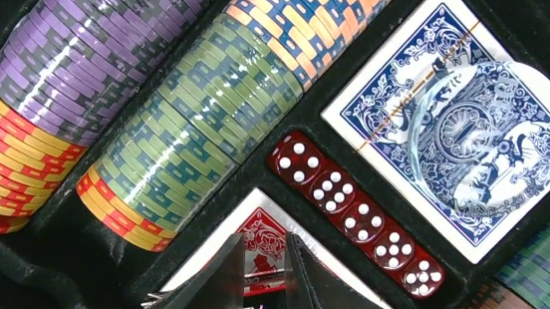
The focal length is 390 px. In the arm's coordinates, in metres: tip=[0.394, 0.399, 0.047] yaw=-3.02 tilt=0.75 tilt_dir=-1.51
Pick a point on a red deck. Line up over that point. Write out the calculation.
Red deck: pixel (269, 239)
Going straight down, the gripper lands at: (263, 240)
Error right in the image ≈ 0.002 m
Error up in the image ≈ 0.000 m
Image right, in the arm's axes = (cos(yaw), sin(yaw)) = (cos(-3.02), sin(-3.02)) = (-0.993, -0.121)
Image up, in the arm's axes = (-sin(yaw), cos(yaw)) = (0.121, -0.993)
Move = error right * image right + error up * image up = 0.002 * (-0.993, -0.121) + 0.000 * (0.121, -0.993) = (-0.002, 0.000) m
Goal = tip + move = (0.394, 0.399) + (-0.002, 0.000) = (0.392, 0.399) m
Length of the move = sqrt((-0.002)^2 + 0.000^2) = 0.002 m
Lined up already (within 0.02 m)? 0.002 < 0.02, so yes
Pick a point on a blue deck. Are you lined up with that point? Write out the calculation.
Blue deck: pixel (455, 152)
Going straight down, the gripper lands at: (263, 240)
Error right in the image ≈ 0.075 m
Error up in the image ≈ 0.034 m
Image right, in the arm's axes = (cos(yaw), sin(yaw)) = (cos(-3.02), sin(-3.02)) = (-0.993, -0.121)
Image up, in the arm's axes = (-sin(yaw), cos(yaw)) = (0.121, -0.993)
Move = error right * image right + error up * image up = 0.075 * (-0.993, -0.121) + 0.034 * (0.121, -0.993) = (-0.070, -0.043) m
Goal = tip + move = (0.394, 0.399) + (-0.070, -0.043) = (0.324, 0.356) m
Length of the move = sqrt((-0.070)^2 + (-0.043)^2) = 0.082 m
Lined up (within 0.02 m)? 0.082 >= 0.02, so no
